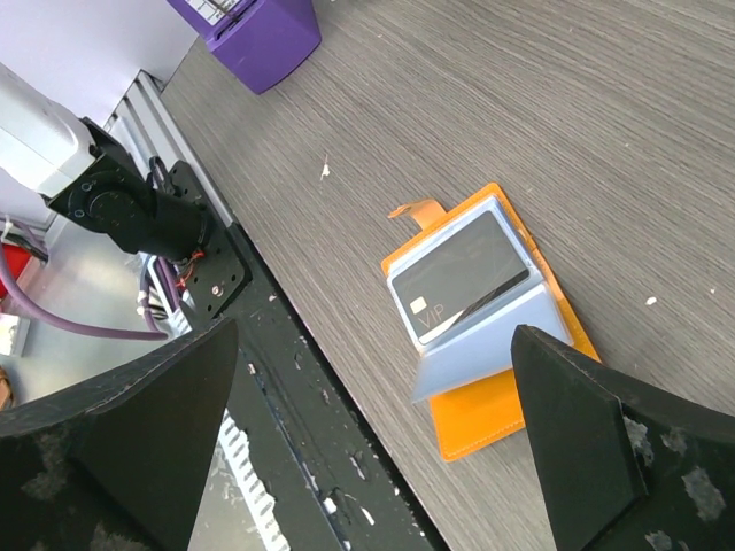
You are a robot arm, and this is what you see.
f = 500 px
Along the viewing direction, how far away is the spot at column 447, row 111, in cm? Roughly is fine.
Roughly 38 cm.

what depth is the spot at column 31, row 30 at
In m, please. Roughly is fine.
Roughly 0.59 m.

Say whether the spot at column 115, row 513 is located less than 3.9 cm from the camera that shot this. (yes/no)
No.

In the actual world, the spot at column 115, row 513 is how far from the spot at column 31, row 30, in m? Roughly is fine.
Roughly 0.70 m.

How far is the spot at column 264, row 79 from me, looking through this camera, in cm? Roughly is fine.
Roughly 50 cm.

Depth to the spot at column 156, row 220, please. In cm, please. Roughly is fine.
Roughly 45 cm.

